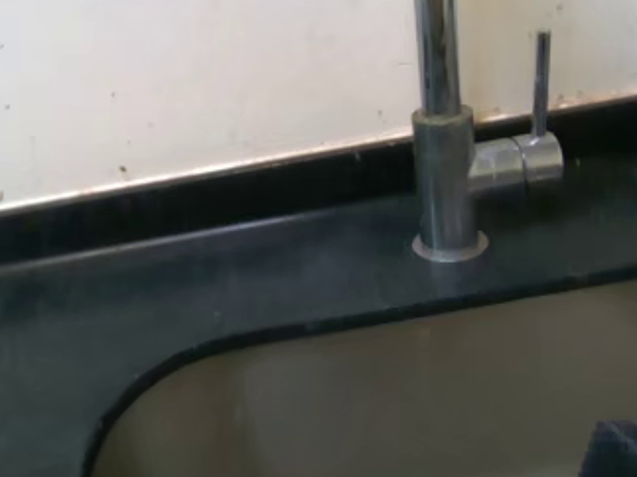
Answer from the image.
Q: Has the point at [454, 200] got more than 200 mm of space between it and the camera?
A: Yes.
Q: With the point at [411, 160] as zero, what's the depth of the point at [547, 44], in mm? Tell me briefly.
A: Close to -114 mm.
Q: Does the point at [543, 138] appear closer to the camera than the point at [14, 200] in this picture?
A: Yes.
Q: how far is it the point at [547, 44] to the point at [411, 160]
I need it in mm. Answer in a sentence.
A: I'd say 143 mm.
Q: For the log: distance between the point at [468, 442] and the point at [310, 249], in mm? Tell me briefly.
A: Just about 166 mm.
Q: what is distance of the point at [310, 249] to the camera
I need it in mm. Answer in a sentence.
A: It's roughly 467 mm from the lens.
